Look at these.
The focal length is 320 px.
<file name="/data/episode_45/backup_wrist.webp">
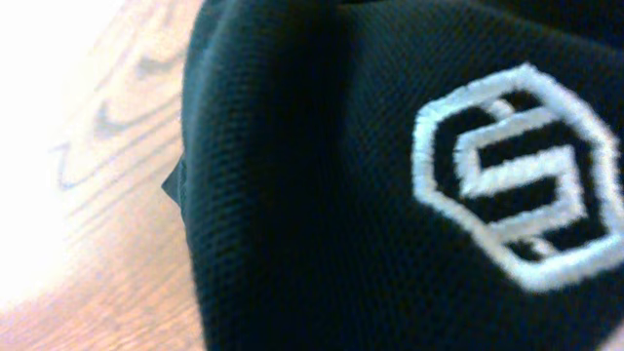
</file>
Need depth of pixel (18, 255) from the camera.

approximately 0.369 m

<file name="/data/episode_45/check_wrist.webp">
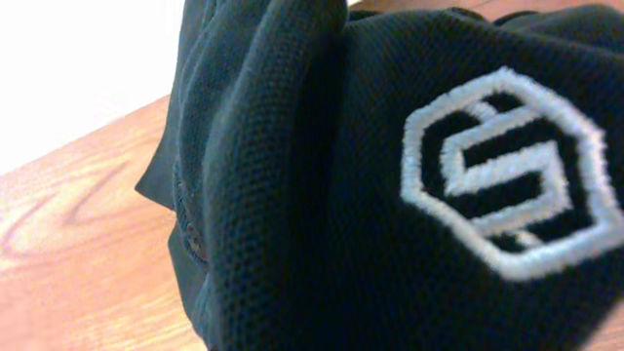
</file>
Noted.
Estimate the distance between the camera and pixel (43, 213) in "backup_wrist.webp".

approximately 0.340 m

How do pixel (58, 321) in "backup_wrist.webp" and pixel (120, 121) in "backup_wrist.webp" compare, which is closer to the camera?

pixel (120, 121) in "backup_wrist.webp"

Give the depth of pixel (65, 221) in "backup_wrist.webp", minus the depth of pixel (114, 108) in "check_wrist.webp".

-0.064 m

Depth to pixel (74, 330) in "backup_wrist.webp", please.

approximately 0.311 m

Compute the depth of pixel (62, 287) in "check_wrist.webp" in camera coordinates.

approximately 0.375 m

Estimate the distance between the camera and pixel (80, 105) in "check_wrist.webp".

approximately 0.360 m

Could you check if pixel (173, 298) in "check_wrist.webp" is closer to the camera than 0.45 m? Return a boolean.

true

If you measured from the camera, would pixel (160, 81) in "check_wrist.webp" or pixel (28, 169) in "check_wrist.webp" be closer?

pixel (160, 81) in "check_wrist.webp"

